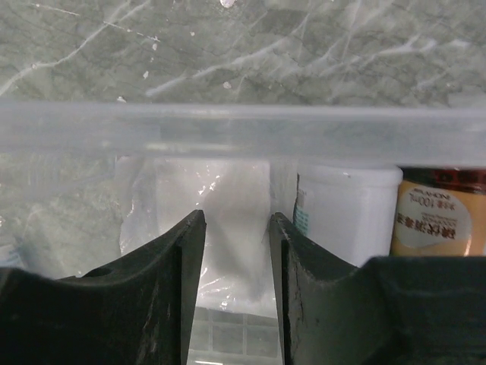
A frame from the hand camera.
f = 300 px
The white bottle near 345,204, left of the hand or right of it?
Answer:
right
